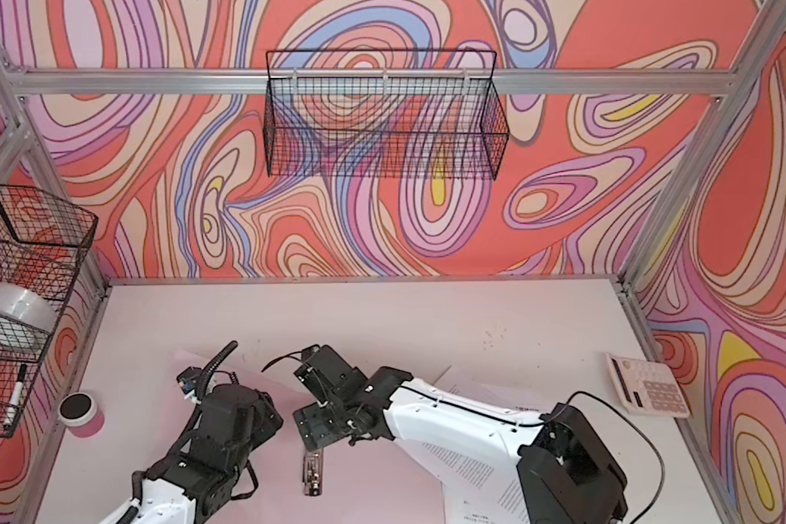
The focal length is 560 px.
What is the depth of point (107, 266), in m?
1.23
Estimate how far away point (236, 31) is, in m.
0.89
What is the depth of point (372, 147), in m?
1.05
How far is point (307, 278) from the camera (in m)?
1.28
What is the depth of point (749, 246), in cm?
91.3
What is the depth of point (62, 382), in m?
1.11
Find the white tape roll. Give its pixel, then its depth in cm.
(10, 304), 73.5 cm
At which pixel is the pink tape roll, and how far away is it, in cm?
(76, 410), 95.3 cm
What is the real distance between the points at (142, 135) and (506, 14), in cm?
65.6
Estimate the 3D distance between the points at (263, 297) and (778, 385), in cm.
95.4
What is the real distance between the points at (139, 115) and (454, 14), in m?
0.56
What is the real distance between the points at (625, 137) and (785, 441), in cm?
58.2
